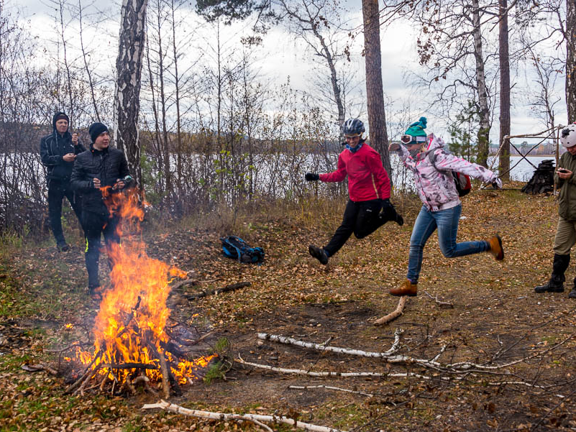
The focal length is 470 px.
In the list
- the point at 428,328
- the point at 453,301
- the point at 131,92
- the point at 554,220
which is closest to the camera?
the point at 428,328

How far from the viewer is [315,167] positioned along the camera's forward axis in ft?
47.5

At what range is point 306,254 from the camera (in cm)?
1024

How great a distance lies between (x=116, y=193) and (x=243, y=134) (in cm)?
695

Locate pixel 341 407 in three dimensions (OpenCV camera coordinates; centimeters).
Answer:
(43, 153, 377)

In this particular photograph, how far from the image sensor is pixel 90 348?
16.7ft

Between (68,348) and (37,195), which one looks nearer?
(68,348)

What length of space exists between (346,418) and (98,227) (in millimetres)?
4526

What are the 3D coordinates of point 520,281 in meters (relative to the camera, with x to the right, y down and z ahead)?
(3.68, 1.03, 7.41)

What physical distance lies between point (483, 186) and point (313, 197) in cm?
737

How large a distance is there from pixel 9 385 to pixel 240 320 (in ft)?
9.12

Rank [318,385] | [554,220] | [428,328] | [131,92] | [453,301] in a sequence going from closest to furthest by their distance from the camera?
[318,385] < [428,328] < [453,301] < [131,92] < [554,220]

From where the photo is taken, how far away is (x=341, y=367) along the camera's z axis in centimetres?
467

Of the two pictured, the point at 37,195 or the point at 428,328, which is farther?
the point at 37,195

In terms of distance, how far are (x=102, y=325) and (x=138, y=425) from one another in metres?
1.53

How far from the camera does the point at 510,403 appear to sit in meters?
3.62

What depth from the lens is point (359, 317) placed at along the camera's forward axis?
6302 mm

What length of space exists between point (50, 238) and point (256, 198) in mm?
5221

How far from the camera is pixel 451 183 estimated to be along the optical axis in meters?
5.45

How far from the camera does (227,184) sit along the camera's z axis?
13.1m

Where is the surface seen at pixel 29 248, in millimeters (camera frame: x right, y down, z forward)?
(-4932, 617, 9135)

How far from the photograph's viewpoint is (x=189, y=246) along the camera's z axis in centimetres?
981
